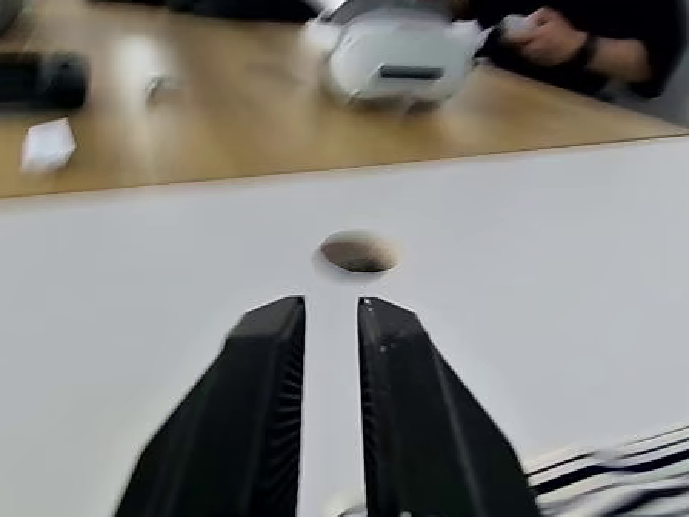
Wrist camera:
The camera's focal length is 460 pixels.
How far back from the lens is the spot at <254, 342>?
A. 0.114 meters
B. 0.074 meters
B.
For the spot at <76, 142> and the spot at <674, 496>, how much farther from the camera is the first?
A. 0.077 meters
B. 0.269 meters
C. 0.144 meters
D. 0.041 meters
B.
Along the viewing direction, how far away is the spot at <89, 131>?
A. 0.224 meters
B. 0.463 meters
B.
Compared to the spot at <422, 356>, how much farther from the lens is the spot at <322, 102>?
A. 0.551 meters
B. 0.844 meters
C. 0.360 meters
A.
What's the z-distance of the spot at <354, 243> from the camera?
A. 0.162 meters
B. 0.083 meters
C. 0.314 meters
C.
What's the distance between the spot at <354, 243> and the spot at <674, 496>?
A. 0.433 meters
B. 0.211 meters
B.
